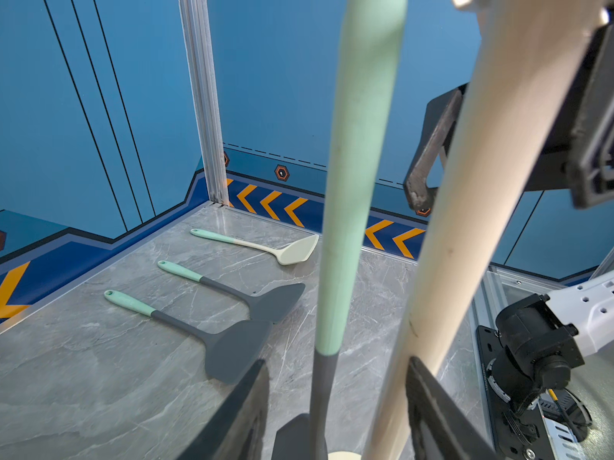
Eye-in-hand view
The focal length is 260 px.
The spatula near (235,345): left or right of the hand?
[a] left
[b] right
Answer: a
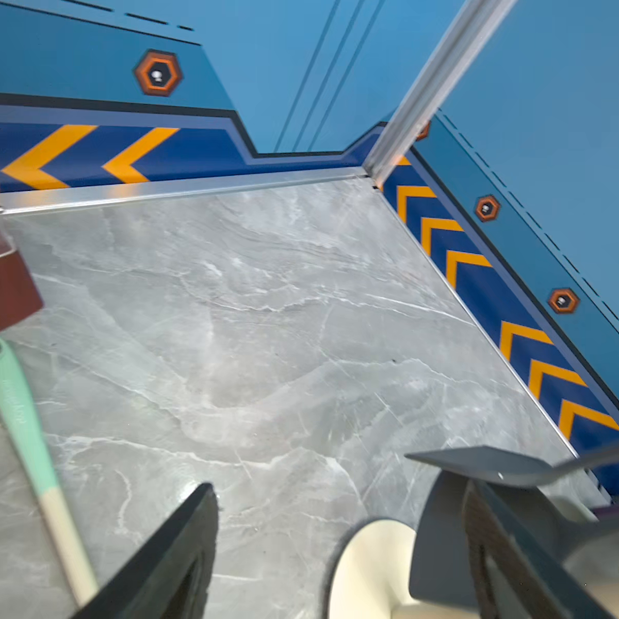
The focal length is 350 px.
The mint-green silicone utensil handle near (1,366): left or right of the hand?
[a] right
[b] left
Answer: b
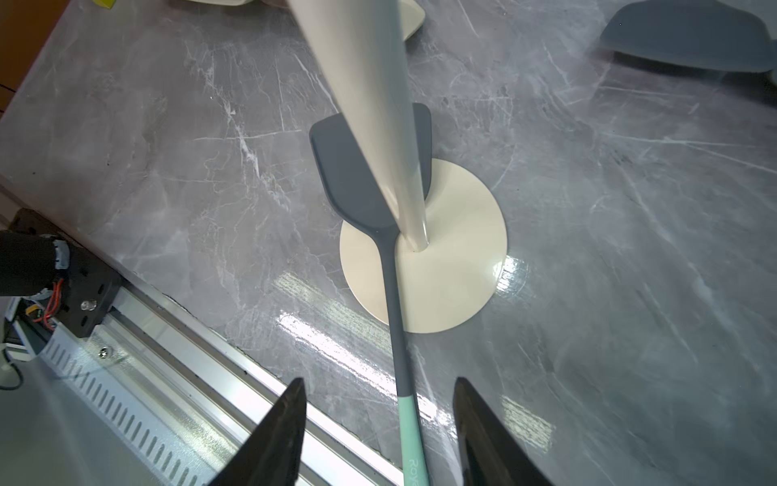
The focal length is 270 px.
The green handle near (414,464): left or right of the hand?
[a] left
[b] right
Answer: b
